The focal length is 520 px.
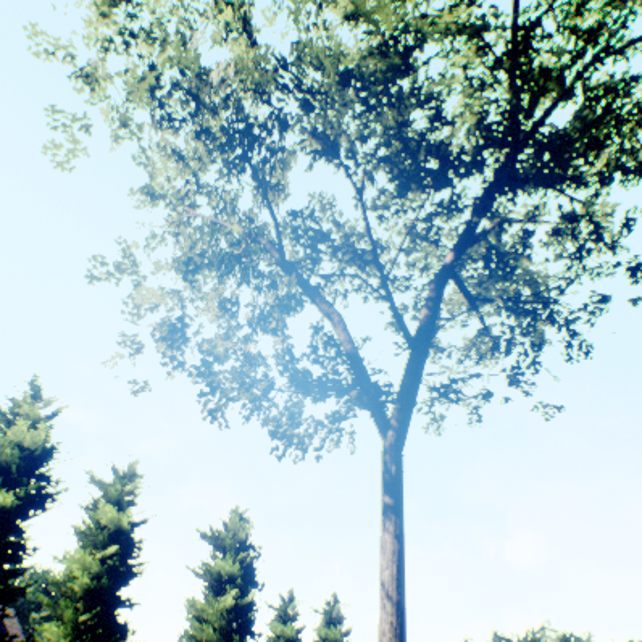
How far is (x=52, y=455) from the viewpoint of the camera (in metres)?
17.4

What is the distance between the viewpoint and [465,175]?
46.3ft

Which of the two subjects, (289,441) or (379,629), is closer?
(379,629)

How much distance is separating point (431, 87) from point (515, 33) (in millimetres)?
2018

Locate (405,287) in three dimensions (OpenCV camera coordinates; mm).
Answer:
(2693, -969, 18083)

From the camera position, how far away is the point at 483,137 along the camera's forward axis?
13.8 m

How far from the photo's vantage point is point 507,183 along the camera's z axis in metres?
13.8

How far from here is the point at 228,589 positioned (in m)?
26.4

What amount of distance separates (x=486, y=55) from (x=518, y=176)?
10.8ft

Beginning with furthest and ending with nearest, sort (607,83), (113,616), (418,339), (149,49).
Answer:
(113,616) → (607,83) → (418,339) → (149,49)

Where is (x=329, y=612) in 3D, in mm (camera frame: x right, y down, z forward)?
(647, 22814, 38280)

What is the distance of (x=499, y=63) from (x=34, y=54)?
12.2 meters

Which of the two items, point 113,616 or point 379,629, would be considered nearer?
point 379,629

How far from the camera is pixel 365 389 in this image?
1306 centimetres

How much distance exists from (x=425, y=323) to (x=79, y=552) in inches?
625

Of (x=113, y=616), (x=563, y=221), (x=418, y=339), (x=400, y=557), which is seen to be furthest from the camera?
(x=113, y=616)

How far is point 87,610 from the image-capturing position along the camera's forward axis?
1835cm

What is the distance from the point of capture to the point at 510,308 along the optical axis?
57.1 ft

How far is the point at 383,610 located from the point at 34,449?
13088 mm

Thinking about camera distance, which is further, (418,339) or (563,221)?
(563,221)

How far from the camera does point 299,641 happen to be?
30.4 meters

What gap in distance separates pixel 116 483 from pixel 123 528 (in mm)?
2096

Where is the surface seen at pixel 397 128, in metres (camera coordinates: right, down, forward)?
(1.80, -4.75, 14.16)
